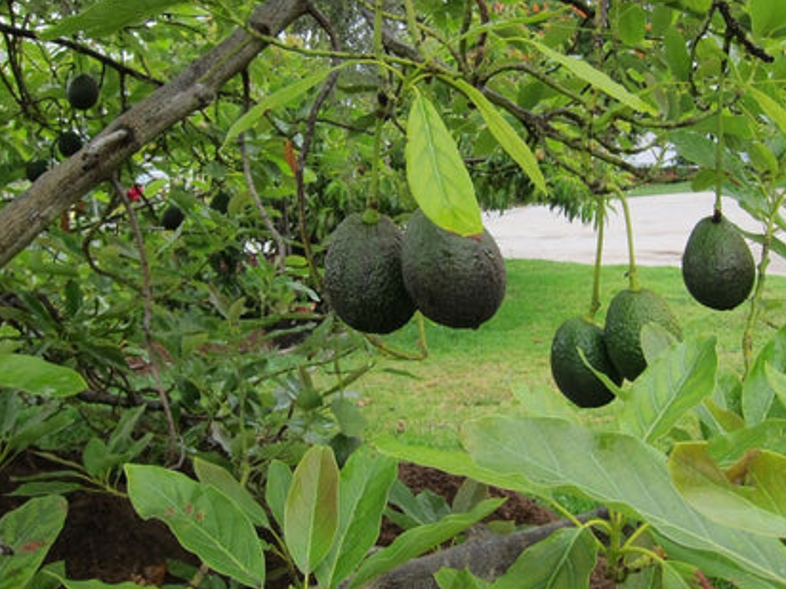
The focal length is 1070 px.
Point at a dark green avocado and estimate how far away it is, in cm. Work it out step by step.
Position in the image: (367, 275)
Opposite edges: (355, 214), (378, 332)
Size in the image = sqrt((378 - 355)**2 + (332 - 214)**2) = 120 px
Actual size ~ 10.0 cm
Depth = focal length * actual size / size in the image = 1070 * 10.0 / 120 = 89.2 cm
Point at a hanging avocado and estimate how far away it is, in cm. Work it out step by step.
Position in the image: (718, 264)
Opposite edges: (710, 218), (725, 309)
Size in the image = sqrt((725 - 710)**2 + (309 - 218)**2) = 92 px
Actual size ~ 8.8 cm
Depth = focal length * actual size / size in the image = 1070 * 8.8 / 92 = 102.3 cm
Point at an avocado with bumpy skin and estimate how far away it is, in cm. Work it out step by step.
Position in the image: (453, 273)
Opposite edges: (407, 227), (495, 313)
Size in the image = sqrt((495 - 407)**2 + (313 - 227)**2) = 123 px
Actual size ~ 9.6 cm
Depth = focal length * actual size / size in the image = 1070 * 9.6 / 123 = 83.5 cm
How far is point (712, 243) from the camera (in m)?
1.016
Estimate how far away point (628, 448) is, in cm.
56.5
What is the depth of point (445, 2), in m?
1.354
